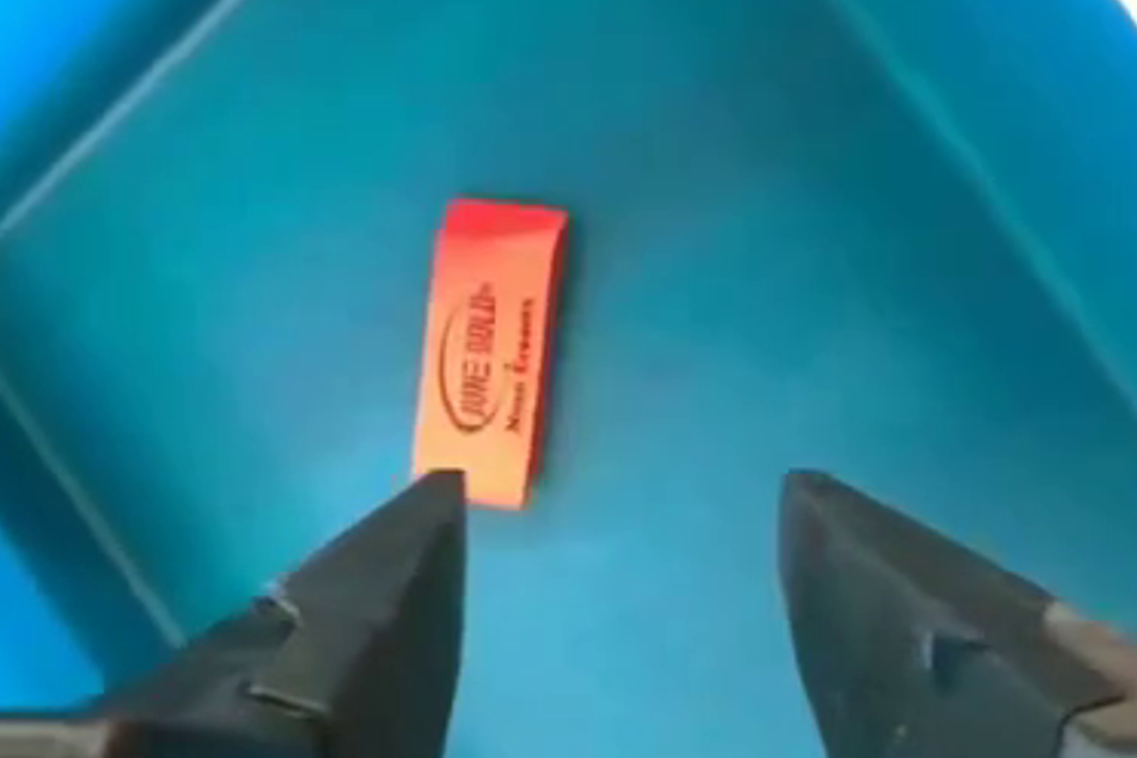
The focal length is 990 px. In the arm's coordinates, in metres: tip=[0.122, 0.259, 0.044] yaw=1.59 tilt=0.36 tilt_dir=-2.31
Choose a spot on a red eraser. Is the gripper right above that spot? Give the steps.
Red eraser: at (493, 353)
Where the gripper would land: (704, 428)
Error right in the picture: about -0.034 m
Error up in the picture: about 0.013 m
Picture right, in the arm's axes = (cos(yaw), sin(yaw)) = (cos(1.59), sin(1.59)) = (-0.019, 1.000)
Picture up, in the arm's axes = (-sin(yaw), cos(yaw)) = (-1.000, -0.019)
Move = error right * picture right + error up * picture up = -0.034 * (-0.019, 1.000) + 0.013 * (-1.000, -0.019) = (-0.012, -0.034) m
Target = tip + move = (0.122, 0.259) + (-0.012, -0.034) = (0.110, 0.225) m
Distance to move = sqrt((-0.012)^2 + (-0.034)^2) = 0.036 m
Lined up (within 0.02 m)? 0.036 >= 0.02, so no
